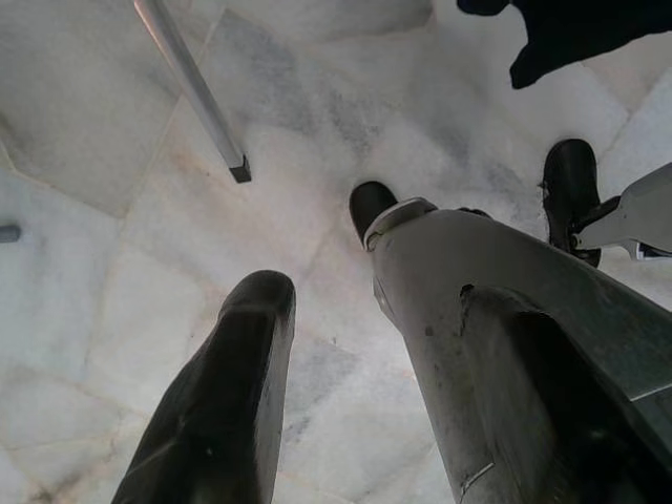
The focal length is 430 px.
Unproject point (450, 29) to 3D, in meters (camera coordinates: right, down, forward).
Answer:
(0.151, -0.303, 0.568)

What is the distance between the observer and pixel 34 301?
65.1 centimetres

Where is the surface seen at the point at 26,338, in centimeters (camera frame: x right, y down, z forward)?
(-49.2, 13.3, 66.3)

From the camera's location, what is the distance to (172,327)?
0.656 metres

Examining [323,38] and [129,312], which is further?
[129,312]

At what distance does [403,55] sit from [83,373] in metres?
0.686

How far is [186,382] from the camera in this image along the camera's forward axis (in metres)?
0.062

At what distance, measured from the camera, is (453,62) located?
1.893 feet

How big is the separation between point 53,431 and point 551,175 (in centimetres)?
87.9

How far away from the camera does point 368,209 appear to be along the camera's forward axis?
58.0cm

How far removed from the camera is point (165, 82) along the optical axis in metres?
0.584

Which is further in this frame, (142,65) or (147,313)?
(147,313)

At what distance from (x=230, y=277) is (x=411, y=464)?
0.429 meters

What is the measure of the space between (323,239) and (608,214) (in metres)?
0.369

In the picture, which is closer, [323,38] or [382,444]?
[323,38]

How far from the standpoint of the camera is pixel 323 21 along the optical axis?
22.24 inches

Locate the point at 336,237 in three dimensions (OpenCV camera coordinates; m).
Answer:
(-0.004, -0.023, 0.626)

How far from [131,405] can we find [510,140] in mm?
715

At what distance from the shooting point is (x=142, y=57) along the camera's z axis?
0.578m

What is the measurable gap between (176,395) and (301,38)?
23.48 inches

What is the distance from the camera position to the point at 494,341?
8.2 centimetres
